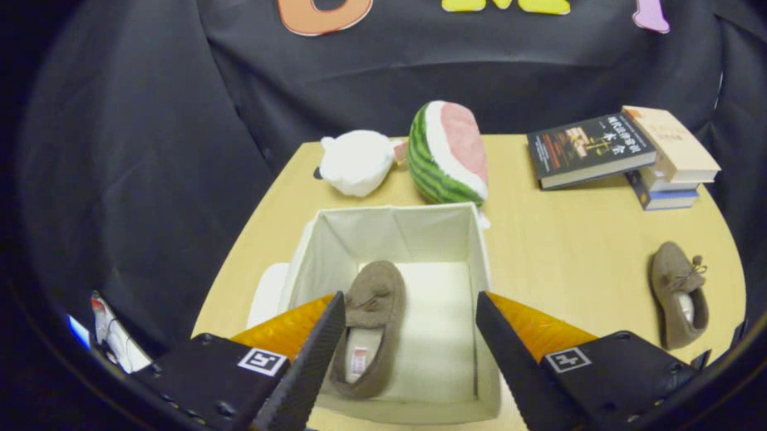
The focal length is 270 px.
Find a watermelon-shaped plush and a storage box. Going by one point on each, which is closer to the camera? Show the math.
Watermelon-shaped plush: pixel (446, 149), depth ~ 44.4 cm
Storage box: pixel (424, 241), depth ~ 35.0 cm
Comparison: 35.0 < 44.4
Closer: storage box
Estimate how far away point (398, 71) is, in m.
0.69
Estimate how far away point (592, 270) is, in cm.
34.2
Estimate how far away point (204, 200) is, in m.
0.69
